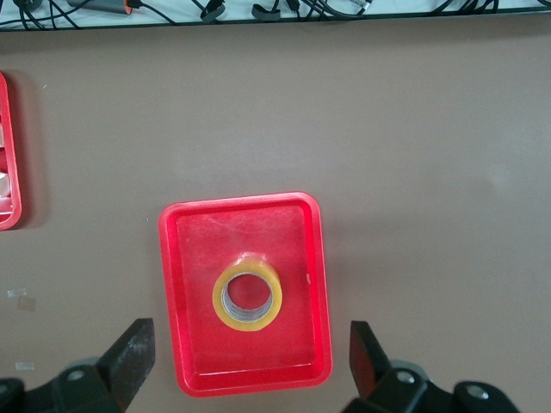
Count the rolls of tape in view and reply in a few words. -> One roll of tape.
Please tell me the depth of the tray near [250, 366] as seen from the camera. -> roughly 591 mm
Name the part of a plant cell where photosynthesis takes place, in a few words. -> The chloroplast.
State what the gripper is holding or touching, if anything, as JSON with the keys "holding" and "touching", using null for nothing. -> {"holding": null, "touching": null}
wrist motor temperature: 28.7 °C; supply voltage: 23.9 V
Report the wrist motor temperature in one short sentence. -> The wrist motor temperature is 28.7 °C.
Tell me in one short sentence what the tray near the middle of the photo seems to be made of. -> It seems to be made of plastic.
